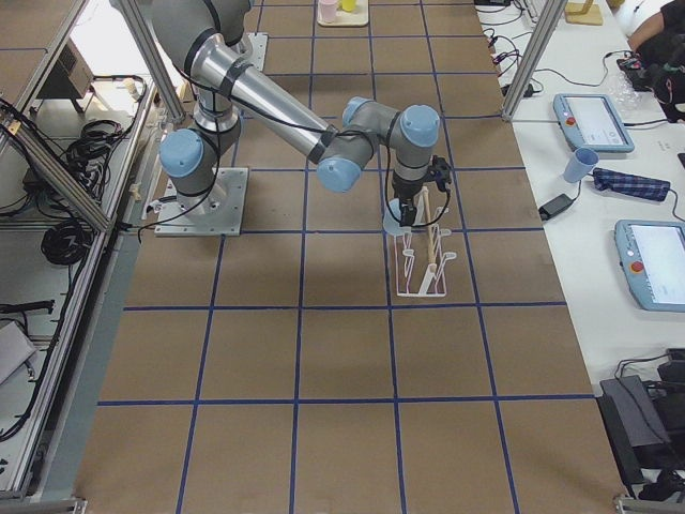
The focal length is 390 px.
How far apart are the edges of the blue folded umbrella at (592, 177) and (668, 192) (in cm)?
24.0
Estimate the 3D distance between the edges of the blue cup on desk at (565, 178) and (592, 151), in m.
0.120
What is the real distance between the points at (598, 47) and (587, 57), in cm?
10.1
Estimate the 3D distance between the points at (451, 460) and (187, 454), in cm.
59.2
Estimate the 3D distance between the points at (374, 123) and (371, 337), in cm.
53.5
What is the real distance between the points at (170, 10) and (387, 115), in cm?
42.3
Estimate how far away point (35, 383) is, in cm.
161.3
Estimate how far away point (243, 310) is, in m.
1.061
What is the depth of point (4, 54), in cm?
156.3
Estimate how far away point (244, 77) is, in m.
0.700
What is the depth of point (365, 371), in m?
0.981
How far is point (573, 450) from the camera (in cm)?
88.8
